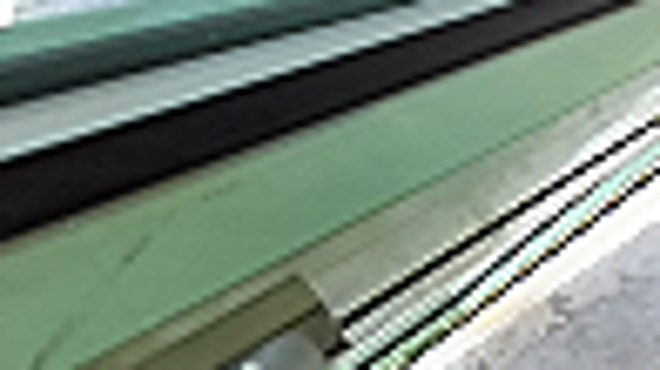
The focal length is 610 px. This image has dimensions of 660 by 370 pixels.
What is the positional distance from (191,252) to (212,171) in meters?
0.027

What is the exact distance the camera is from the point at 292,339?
5.48 inches

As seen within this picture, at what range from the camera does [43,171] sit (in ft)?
0.389

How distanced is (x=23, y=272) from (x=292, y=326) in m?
0.081

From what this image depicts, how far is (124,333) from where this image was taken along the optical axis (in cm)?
16.0

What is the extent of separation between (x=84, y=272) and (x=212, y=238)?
34 mm

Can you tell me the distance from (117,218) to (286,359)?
47mm

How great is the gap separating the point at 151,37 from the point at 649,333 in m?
1.203

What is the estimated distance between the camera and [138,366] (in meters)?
0.171

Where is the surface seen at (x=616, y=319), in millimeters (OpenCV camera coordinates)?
(556, 262, 1154)

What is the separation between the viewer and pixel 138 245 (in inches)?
5.59

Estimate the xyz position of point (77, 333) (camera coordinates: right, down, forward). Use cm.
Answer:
(-6.2, 3.7, 14.8)

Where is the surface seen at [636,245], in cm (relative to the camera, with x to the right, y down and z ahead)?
(54.5, 10.8, 106.6)

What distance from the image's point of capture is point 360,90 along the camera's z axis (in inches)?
6.07

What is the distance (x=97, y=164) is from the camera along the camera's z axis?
0.409 feet

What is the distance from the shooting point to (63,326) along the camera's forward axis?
5.66 inches

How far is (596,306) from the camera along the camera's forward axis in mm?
1178

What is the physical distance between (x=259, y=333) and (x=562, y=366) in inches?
51.09
